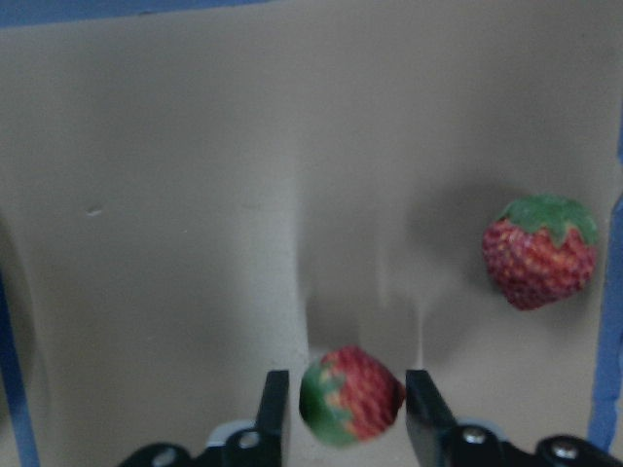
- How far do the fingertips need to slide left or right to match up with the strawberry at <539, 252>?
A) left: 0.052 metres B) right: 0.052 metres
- B
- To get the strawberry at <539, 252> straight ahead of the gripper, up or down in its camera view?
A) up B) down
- A
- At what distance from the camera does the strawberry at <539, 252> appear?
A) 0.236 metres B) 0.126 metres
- B
